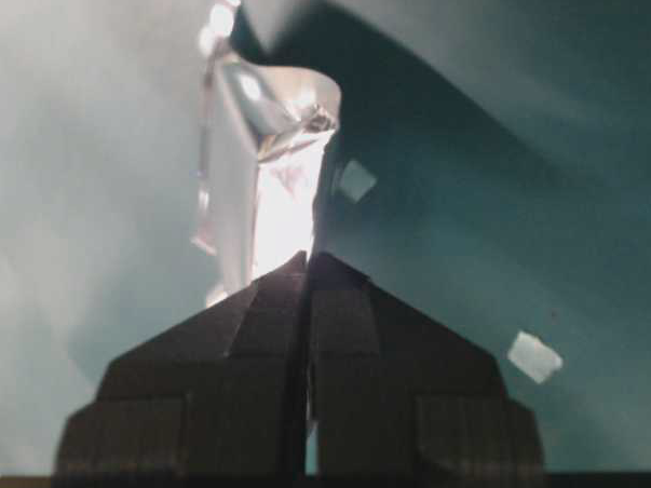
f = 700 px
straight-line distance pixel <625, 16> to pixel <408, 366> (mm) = 154
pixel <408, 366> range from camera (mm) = 89
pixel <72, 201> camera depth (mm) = 353
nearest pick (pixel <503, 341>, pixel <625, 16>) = pixel <625, 16>
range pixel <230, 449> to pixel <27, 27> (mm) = 344
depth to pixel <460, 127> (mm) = 231
